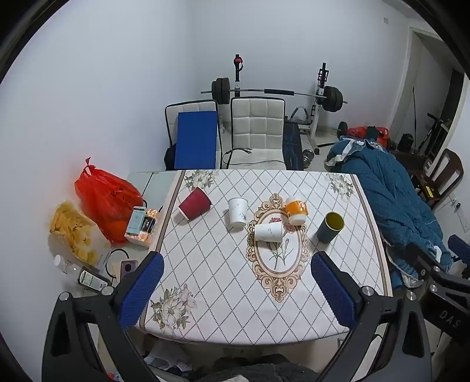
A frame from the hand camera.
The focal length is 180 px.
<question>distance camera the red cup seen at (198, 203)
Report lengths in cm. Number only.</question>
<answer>64.1</answer>
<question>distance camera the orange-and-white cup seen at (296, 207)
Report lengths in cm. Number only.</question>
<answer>60.7</answer>
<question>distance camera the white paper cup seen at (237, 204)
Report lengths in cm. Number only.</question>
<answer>62.6</answer>
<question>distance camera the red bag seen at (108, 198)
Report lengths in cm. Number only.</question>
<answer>54.5</answer>
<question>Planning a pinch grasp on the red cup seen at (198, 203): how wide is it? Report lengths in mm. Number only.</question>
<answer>112</answer>
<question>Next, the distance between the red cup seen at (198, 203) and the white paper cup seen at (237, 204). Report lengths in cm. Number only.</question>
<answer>14.1</answer>
